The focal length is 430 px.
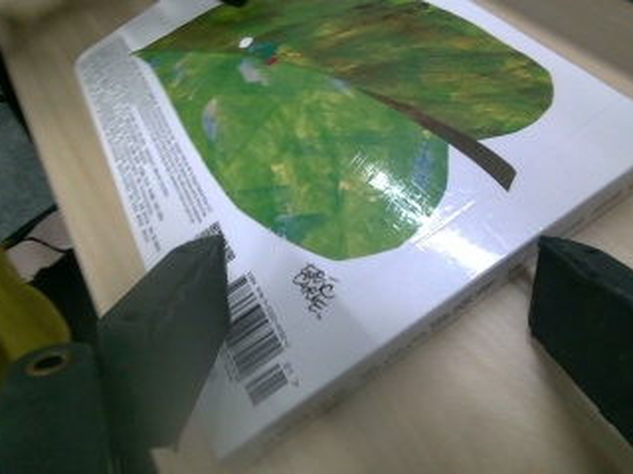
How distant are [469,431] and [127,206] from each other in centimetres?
11.3

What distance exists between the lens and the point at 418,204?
95 millimetres

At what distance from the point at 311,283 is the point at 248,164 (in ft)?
0.14

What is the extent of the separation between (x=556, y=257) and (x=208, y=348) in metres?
0.07

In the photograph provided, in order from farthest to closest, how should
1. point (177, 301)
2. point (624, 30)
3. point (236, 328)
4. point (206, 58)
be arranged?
point (206, 58)
point (624, 30)
point (236, 328)
point (177, 301)

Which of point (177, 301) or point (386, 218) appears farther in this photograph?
point (386, 218)

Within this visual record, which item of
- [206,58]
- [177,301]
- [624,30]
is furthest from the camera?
[206,58]

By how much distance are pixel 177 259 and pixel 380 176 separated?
0.05 meters

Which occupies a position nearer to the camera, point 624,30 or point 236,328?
point 236,328

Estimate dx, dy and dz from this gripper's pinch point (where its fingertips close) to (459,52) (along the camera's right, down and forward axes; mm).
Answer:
(24, -59, 3)

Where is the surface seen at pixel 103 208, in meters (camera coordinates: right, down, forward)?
(-0.078, -0.011, 0.163)

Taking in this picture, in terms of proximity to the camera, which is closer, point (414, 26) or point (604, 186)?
point (604, 186)

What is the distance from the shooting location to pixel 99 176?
0.17m

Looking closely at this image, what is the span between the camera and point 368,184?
0.334 feet

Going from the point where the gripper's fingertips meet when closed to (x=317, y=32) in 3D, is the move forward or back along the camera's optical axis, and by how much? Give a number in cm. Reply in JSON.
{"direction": "forward", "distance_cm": 3.2}

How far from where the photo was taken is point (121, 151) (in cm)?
15.0

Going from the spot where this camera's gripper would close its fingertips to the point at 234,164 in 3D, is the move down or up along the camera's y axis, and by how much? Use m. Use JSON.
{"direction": "up", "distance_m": 0.029}

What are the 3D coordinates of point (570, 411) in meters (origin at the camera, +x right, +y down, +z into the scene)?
(0.056, 0.038, 0.090)

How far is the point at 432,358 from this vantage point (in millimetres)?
104

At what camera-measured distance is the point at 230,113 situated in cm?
13.4

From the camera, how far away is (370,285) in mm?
91

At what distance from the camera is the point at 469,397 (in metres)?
0.10

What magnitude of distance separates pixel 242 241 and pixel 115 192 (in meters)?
0.08

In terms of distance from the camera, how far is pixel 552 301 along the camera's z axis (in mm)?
78

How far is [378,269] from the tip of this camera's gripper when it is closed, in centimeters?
2.0

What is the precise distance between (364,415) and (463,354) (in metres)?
0.03

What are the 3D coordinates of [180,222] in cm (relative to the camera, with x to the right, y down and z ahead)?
(-3.7, -0.4, 11.8)
